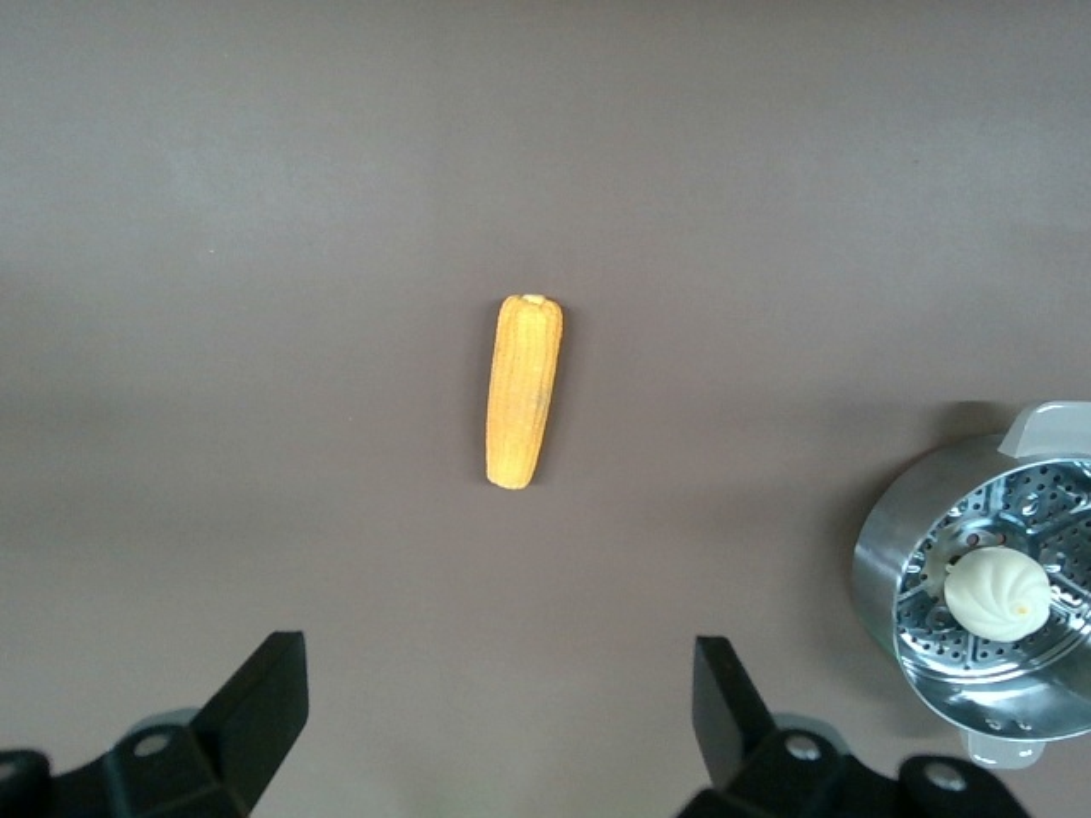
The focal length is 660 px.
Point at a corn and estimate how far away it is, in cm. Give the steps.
Position in the image: (529, 324)
Edges: (505, 486), (534, 295)
Apparent span = sqrt((534 - 505)**2 + (486 - 295)**2) = 193 px
Physical span ~ 15.5 cm
Distance = focal length * physical span / apparent span = 660 * 15.5 / 193 = 53.0 cm
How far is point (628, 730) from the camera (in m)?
0.622
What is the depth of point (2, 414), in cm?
56.1
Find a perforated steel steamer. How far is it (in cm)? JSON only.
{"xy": [1013, 493], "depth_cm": 56.4}
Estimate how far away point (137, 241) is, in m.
0.527
